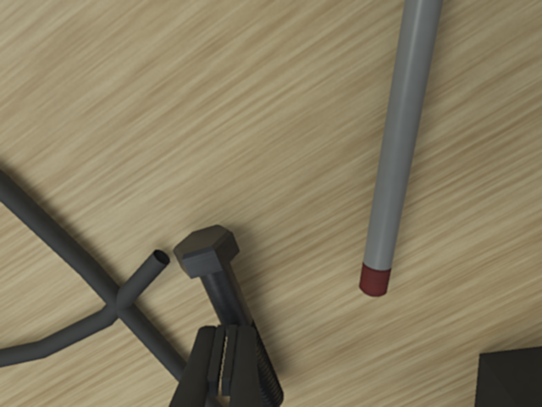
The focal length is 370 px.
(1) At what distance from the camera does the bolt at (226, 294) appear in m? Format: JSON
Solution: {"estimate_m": 0.106}
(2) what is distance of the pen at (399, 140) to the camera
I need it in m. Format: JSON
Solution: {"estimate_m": 0.095}
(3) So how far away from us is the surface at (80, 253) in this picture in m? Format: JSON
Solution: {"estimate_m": 0.109}
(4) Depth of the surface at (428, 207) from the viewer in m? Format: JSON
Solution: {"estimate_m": 0.111}
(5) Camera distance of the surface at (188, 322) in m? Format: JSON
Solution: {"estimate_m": 0.124}
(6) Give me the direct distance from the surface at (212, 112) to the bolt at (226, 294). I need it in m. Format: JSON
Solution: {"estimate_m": 0.051}
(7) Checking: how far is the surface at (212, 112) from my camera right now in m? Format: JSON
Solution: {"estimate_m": 0.100}
